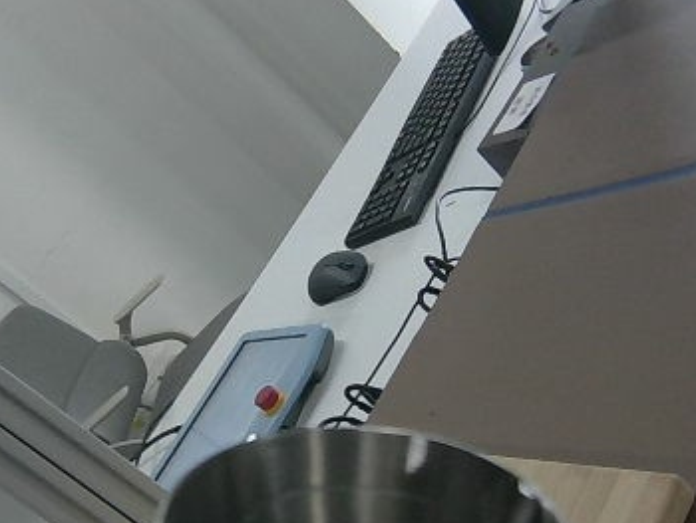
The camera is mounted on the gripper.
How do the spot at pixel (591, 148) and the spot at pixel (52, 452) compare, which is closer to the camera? the spot at pixel (52, 452)
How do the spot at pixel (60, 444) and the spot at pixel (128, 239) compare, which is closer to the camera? the spot at pixel (60, 444)
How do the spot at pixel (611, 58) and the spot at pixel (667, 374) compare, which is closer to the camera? the spot at pixel (667, 374)
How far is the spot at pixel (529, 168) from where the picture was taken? 86.1 cm
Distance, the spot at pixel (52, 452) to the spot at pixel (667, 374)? 38.6 cm
